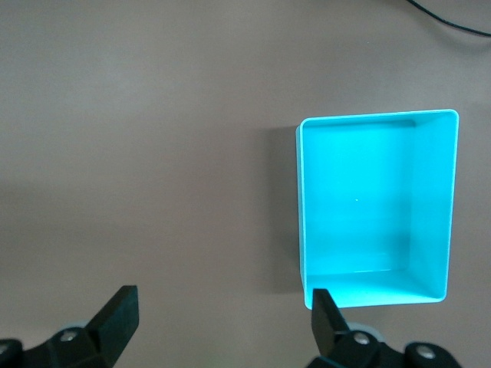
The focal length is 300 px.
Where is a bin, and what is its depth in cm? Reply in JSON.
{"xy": [375, 208], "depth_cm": 57.5}
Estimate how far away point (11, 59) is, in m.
0.524
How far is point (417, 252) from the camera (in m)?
0.575
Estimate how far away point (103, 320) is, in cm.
11.7
